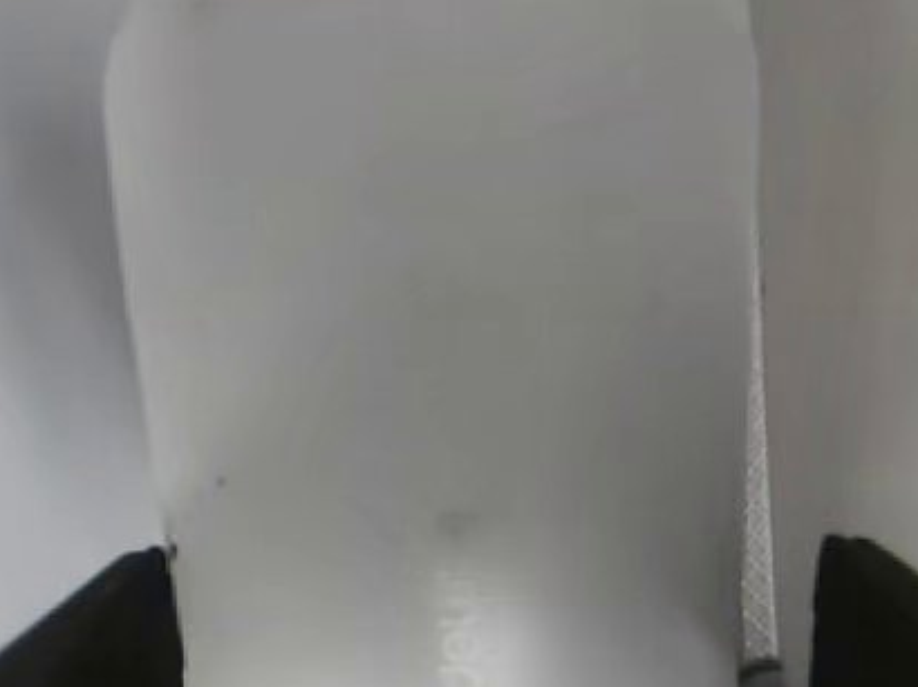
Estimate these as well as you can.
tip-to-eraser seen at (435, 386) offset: 0.01 meters to the left, 0.03 meters up, 0.00 meters forward.
